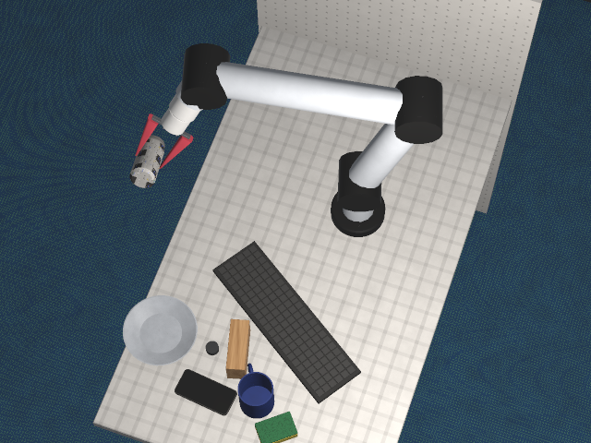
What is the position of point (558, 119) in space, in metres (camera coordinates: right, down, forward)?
(0.831, -0.323, 4.606)

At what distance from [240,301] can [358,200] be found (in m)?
0.389

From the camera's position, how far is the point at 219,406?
3486 millimetres

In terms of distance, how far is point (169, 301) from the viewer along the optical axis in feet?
11.771

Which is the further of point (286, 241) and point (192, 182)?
point (192, 182)

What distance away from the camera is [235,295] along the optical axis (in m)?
3.598

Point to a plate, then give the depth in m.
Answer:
[160,330], 3.572 m

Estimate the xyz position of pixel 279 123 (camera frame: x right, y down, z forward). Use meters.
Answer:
(-0.042, -0.258, 3.813)

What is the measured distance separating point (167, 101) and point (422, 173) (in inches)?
46.92

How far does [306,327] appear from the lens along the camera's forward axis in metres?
3.559

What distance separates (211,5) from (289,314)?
1.566 meters

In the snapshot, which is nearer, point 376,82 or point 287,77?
point 287,77

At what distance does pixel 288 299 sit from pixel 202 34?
1.437 m

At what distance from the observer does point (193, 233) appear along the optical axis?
145.03 inches

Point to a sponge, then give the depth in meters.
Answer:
[276, 428], 3.439 meters

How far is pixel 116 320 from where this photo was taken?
4.339 m

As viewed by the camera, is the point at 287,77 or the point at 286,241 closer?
the point at 287,77

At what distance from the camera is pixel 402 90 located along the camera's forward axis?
3182mm

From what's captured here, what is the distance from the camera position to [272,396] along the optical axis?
3.418m
